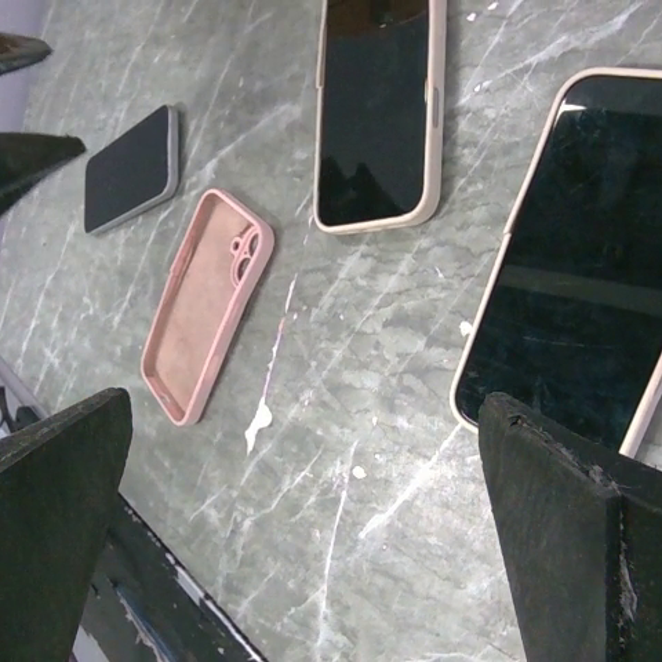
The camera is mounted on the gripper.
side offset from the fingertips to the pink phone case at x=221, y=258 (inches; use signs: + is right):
-2.6
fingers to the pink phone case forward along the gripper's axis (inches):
8.2
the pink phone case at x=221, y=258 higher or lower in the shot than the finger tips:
higher
